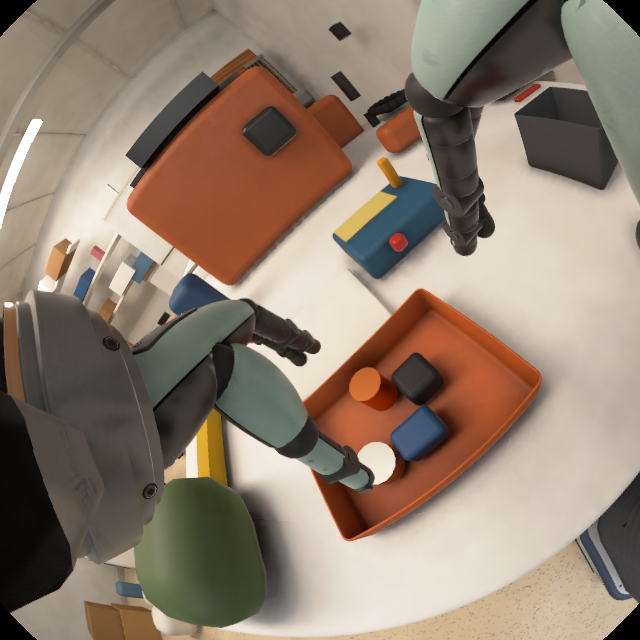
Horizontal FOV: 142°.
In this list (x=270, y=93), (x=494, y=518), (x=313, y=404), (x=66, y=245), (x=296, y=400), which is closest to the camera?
(x=296, y=400)

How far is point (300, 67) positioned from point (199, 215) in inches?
115.48

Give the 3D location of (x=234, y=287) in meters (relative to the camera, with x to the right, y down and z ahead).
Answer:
(-0.337, -0.128, 0.972)

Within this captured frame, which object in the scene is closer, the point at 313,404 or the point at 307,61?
the point at 313,404

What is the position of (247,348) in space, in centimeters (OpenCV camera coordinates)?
(-2.4, 0.9, 8.2)

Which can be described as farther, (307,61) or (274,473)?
(307,61)

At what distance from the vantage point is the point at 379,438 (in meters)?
0.303

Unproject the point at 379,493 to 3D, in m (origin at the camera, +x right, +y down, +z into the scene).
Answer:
(0.072, 0.211, 0.259)

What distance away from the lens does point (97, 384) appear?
29 millimetres

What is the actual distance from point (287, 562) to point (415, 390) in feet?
1.062

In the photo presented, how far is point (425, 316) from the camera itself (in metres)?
0.354

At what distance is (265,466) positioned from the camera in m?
0.398

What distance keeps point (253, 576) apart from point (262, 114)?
1.041 m

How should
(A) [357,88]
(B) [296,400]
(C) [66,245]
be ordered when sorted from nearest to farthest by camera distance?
(B) [296,400]
(A) [357,88]
(C) [66,245]

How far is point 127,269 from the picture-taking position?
2.520m

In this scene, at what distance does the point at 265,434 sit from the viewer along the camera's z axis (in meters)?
0.078

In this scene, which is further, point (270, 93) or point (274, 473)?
point (270, 93)

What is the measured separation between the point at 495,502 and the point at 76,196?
14.952ft

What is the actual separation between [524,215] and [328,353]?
0.418 meters

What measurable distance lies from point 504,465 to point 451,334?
0.182 metres

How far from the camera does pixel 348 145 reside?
44.53 inches

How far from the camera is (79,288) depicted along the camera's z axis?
2.357 metres

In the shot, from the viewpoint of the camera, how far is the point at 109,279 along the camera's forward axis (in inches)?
119.13
